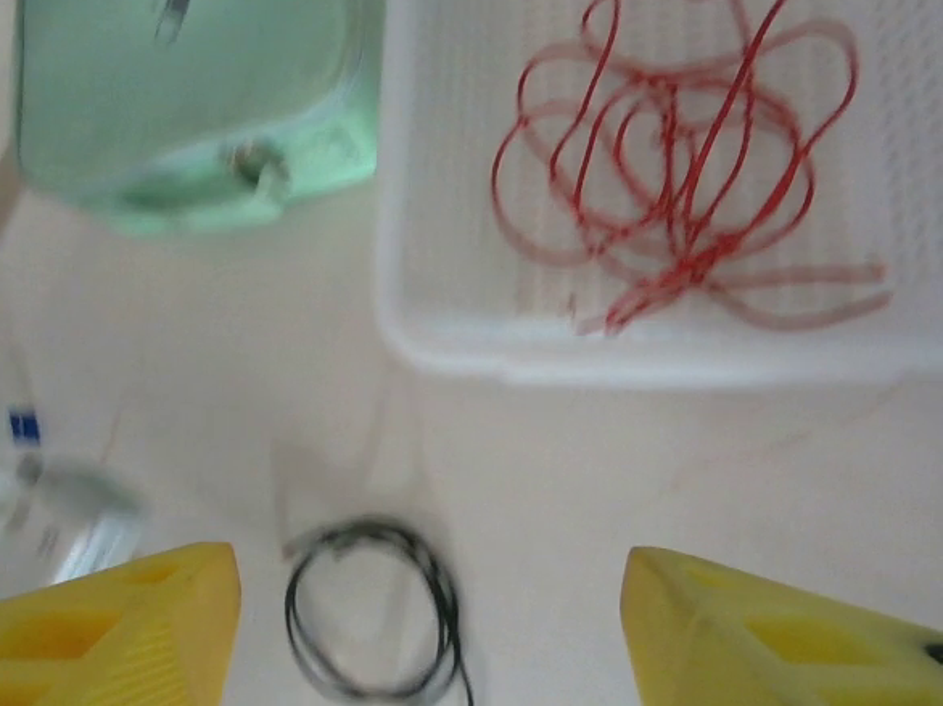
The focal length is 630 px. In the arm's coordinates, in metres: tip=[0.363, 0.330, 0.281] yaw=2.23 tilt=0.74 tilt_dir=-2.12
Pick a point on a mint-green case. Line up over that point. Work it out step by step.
Mint-green case: at (197, 95)
Where the gripper would land: (580, 512)
Error right in the image ≈ -0.201 m
Error up in the image ≈ 0.235 m
Image right, in the arm's axes = (cos(yaw), sin(yaw)) = (cos(2.23), sin(2.23)) = (-0.612, 0.790)
Image up, in the arm's axes = (-sin(yaw), cos(yaw)) = (-0.790, -0.612)
Move = error right × image right + error up × image up = -0.201 × (-0.612, 0.790) + 0.235 × (-0.790, -0.612) = (-0.063, -0.303) m
New position = tip + move = (0.363, 0.330) + (-0.063, -0.303) = (0.300, 0.027) m
Distance to move = √((-0.063)² + (-0.303)²) = 0.309 m
Already lined up (within 0.02 m)? 0.309 ≥ 0.02, so no
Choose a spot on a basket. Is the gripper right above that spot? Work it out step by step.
Basket: at (465, 307)
Where the gripper would land: (580, 512)
Error right in the image ≈ -0.045 m
Error up in the image ≈ 0.099 m
Image right, in the arm's axes = (cos(yaw), sin(yaw)) = (cos(2.23), sin(2.23)) = (-0.612, 0.790)
Image up, in the arm's axes = (-sin(yaw), cos(yaw)) = (-0.790, -0.612)
Move = error right × image right + error up × image up = -0.045 × (-0.612, 0.790) + 0.099 × (-0.790, -0.612) = (-0.051, -0.096) m
New position = tip + move = (0.363, 0.330) + (-0.051, -0.096) = (0.312, 0.234) m
Distance to move = √((-0.051)² + (-0.096)²) = 0.109 m
Lined up (within 0.02 m)? 0.109 ≥ 0.02, so no
